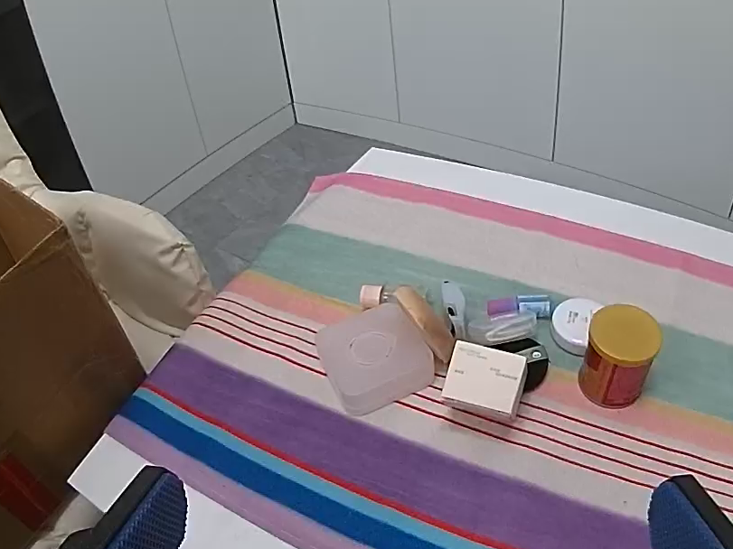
Operator: Which horizontal direction does the white carton at (x=486, y=376) take toward the gold-lidded red jar in this image, right or left?
a: left
b: right
Robot: b
Operator: Suppose the fingers open to 3 cm. Is the white carton at (x=486, y=376) too wide to slip between them?
a: Yes
b: No
Robot: a
Operator: Seen from the wrist camera, is moving the gold-lidded red jar toward the translucent pink box at (x=378, y=358) a move to the right or to the left?
a: left
b: right
Robot: a
